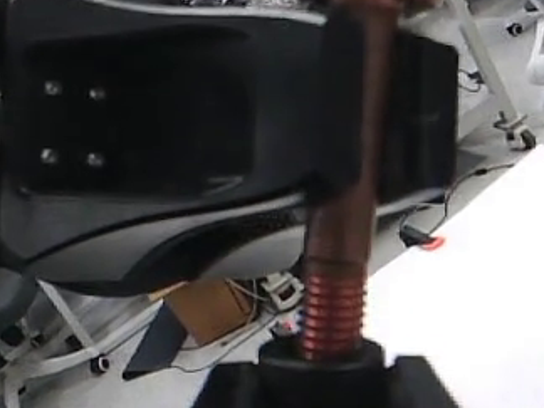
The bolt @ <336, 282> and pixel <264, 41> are 3.4 centimeters apart.
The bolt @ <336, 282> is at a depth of 10.6 centimeters.
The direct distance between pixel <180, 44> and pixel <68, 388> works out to 232.6 centimeters.
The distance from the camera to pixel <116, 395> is 212.9 centimeters.
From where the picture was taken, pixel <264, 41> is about 11.2 centimeters away.
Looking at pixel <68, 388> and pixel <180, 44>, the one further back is pixel <68, 388>.
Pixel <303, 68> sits 10.7 centimeters from the camera.
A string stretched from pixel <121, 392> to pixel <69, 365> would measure 32.0 centimeters.
